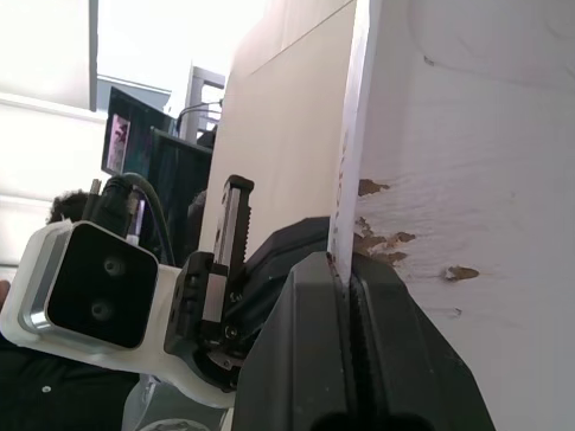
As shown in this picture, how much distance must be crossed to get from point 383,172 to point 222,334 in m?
0.094

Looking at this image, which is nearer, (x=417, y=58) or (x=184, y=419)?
(x=417, y=58)

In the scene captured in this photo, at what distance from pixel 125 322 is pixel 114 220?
40mm

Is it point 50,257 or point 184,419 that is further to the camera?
point 184,419

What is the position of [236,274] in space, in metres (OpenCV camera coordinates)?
(-0.021, 0.025, 0.196)

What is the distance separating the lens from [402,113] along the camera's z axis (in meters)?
0.115

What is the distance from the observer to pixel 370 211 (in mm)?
112

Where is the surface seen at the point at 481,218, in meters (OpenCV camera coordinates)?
(0.050, 0.001, 0.119)

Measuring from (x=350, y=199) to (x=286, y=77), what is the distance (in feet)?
1.526

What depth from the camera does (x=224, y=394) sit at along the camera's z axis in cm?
17.9

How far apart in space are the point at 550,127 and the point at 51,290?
0.163m

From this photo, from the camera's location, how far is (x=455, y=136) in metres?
0.117

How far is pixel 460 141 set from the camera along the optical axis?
117 mm

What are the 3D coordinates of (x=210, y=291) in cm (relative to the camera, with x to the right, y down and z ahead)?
(-2.9, 2.9, 17.8)

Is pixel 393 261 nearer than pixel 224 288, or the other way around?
pixel 393 261

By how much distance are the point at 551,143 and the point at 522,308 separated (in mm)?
46

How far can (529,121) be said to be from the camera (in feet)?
0.410

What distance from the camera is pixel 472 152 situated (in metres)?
0.117

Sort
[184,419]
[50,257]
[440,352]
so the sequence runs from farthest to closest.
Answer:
[184,419] → [50,257] → [440,352]

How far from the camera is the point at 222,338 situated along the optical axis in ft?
0.567

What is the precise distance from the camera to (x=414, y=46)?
0.120 metres

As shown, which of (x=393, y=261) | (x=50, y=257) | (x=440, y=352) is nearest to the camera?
(x=440, y=352)
